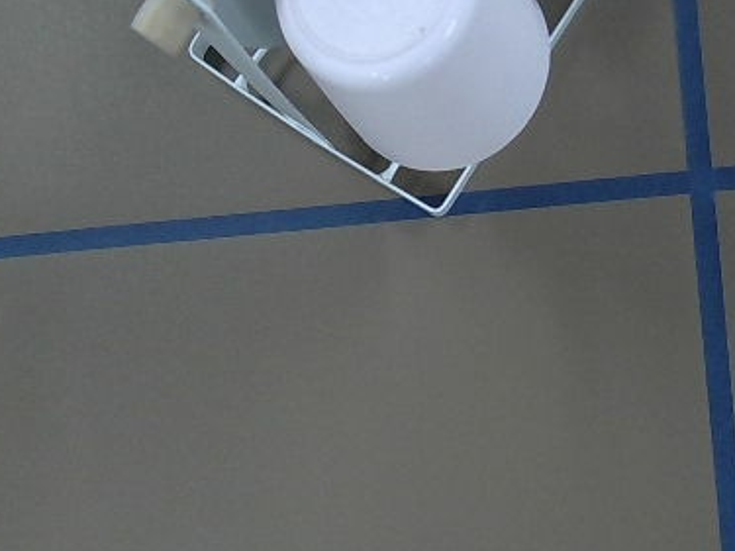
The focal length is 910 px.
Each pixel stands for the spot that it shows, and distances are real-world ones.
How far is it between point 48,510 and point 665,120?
0.321 meters

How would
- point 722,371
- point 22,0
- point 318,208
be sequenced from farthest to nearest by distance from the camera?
point 22,0 > point 318,208 > point 722,371

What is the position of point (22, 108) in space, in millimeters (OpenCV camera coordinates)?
(-157, -76, 427)

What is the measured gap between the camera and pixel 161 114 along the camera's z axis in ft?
1.367

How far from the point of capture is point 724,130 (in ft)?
1.240

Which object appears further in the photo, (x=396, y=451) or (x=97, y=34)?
(x=97, y=34)

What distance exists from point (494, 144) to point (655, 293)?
0.399 ft

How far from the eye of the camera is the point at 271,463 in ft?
1.310

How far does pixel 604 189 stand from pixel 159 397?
0.215 metres

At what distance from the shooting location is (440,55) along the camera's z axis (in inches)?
9.42

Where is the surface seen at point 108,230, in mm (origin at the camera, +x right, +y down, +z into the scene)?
(-116, -20, 418)

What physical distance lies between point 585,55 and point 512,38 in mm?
131

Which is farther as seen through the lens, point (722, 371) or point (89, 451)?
point (89, 451)

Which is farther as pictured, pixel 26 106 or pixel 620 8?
pixel 26 106

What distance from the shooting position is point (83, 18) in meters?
0.425

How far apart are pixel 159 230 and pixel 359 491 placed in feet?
0.479

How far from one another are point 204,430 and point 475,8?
0.779ft

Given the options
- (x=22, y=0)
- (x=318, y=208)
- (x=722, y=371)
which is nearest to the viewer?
(x=722, y=371)

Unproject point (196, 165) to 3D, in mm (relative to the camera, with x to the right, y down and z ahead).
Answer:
(-76, -49, 413)

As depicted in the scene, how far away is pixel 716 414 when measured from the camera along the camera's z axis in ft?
1.218

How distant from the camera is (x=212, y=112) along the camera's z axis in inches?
16.26

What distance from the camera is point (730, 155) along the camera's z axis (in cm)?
37.7

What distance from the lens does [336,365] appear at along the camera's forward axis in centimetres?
39.7
